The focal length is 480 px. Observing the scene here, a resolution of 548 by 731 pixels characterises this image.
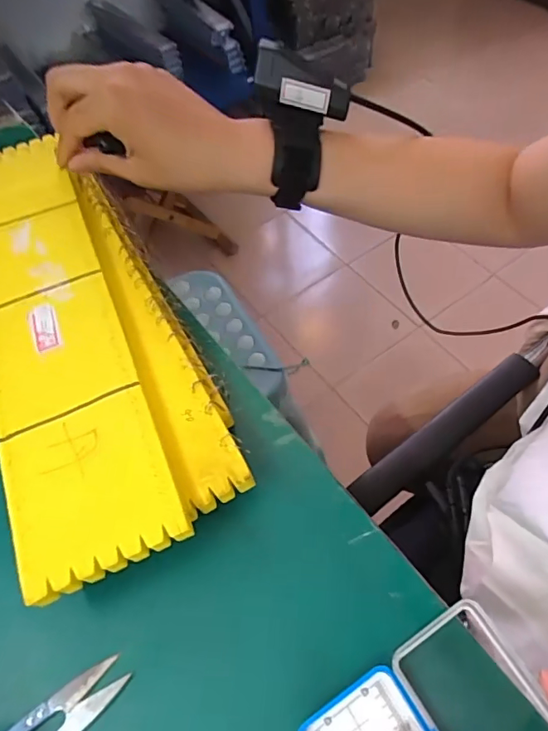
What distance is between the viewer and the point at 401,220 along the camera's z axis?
401 millimetres

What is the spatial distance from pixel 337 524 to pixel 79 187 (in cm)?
33.2

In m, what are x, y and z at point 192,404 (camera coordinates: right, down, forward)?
(-0.044, 0.026, 0.296)

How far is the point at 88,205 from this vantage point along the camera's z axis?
40.6 cm

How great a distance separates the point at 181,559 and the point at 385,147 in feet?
1.080

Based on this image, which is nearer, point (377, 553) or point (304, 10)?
point (377, 553)

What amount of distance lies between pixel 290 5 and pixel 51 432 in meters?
1.492

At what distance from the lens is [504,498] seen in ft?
0.995

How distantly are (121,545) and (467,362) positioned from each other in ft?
3.368

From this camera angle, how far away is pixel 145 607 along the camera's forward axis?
0.851 feet

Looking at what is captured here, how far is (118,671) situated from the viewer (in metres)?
0.243

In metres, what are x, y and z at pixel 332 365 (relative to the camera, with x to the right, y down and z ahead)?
(0.156, 0.011, 1.157)

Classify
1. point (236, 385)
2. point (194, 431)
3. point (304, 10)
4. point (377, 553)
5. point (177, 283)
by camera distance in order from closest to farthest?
point (377, 553)
point (194, 431)
point (236, 385)
point (177, 283)
point (304, 10)

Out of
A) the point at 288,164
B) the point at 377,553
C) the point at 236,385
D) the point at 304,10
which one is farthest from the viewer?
the point at 304,10

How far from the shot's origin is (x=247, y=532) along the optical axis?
0.893ft

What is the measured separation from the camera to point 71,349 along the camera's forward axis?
316mm

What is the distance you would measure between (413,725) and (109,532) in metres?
0.173

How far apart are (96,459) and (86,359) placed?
0.068 m

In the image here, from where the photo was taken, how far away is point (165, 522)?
246mm

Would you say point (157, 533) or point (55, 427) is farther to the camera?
point (55, 427)

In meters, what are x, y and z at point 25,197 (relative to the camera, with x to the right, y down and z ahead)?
(-0.177, -0.120, 0.399)

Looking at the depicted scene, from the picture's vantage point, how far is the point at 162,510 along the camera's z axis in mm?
250
